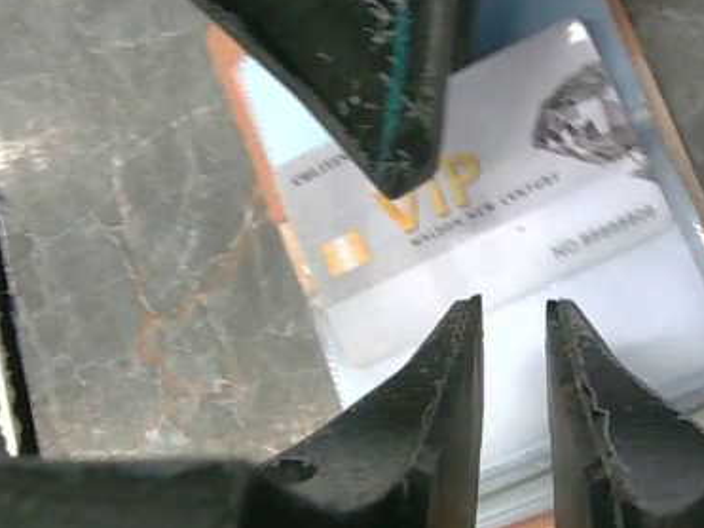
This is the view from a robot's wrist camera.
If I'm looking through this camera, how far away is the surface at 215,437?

~23.9cm

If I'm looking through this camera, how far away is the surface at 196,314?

~24.0cm

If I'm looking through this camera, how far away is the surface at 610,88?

~17.9cm

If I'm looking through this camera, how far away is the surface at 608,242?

~17.7cm

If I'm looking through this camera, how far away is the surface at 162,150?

~24.2cm

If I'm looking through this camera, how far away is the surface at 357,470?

~7.7cm

